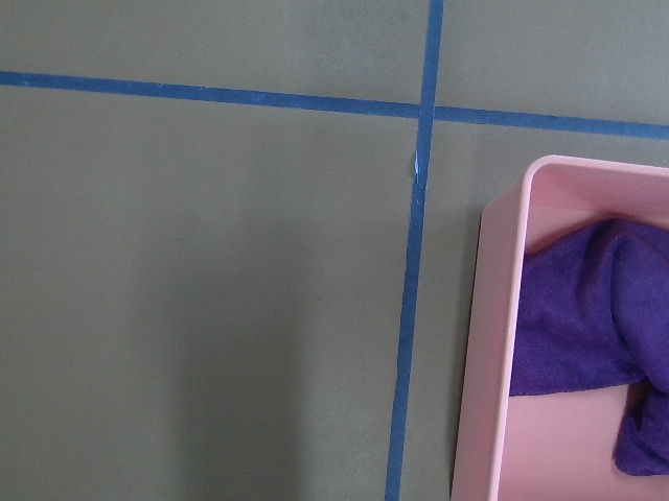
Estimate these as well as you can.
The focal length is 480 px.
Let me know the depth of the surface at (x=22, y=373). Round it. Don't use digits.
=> thirty-five centimetres
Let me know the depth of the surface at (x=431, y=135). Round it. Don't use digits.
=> thirty-five centimetres
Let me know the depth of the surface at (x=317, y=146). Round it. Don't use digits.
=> thirty-five centimetres
